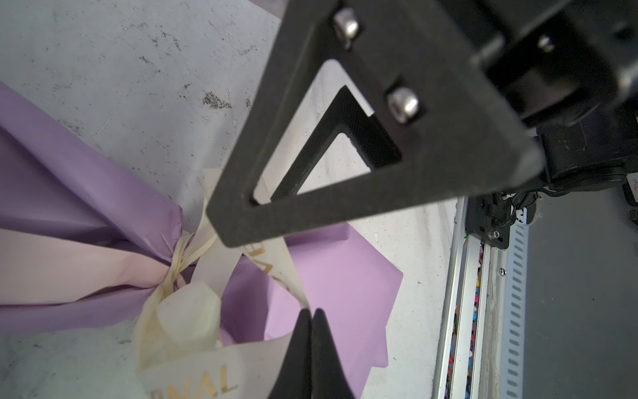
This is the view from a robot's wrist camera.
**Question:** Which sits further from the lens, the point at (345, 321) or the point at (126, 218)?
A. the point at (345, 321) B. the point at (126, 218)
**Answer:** A.

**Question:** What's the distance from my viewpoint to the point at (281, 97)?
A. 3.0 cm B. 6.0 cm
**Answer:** B.

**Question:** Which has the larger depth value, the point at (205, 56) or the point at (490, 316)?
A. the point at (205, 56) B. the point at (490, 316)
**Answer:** B.

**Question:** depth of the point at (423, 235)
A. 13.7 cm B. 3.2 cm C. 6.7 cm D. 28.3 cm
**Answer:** D.

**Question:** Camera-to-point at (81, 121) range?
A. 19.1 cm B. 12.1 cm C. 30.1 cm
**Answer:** A.

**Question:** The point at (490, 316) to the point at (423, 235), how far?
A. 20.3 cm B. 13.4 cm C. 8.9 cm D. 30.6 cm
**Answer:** B.

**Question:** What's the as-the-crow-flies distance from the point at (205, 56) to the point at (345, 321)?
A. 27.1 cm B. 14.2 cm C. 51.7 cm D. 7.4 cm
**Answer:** A.

